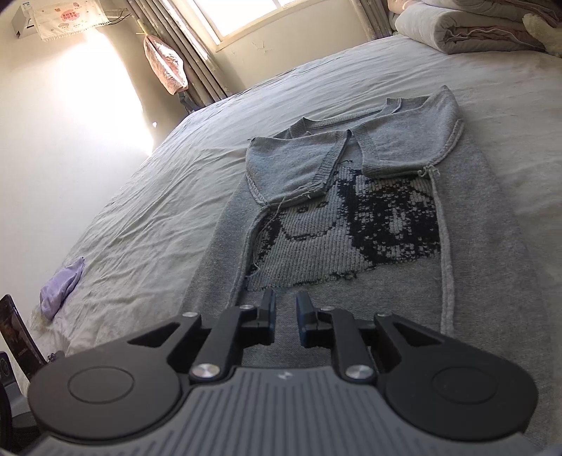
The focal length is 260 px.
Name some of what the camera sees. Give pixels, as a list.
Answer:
- purple cloth (61,289)

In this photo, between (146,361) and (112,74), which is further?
(112,74)

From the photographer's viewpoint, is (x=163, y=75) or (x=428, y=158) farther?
(x=163, y=75)

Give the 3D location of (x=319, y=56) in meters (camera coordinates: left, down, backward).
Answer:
(-0.318, -1.575, -1.926)

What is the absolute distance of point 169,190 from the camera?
55.0 centimetres

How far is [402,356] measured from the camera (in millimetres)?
58

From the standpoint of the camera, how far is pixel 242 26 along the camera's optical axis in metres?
1.853

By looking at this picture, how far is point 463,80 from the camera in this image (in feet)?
1.061

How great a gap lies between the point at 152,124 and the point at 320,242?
7.519ft

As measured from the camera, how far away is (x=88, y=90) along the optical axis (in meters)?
1.328

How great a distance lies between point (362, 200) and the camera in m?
0.228

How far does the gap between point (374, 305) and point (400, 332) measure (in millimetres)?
81

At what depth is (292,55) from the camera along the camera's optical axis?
196.5 cm

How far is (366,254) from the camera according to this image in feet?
0.605

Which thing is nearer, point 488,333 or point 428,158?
point 488,333

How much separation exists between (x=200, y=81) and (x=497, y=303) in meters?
2.627

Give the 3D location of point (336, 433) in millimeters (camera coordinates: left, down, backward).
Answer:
(-10, 37, -37)

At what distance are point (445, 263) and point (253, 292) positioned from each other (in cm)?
15.0
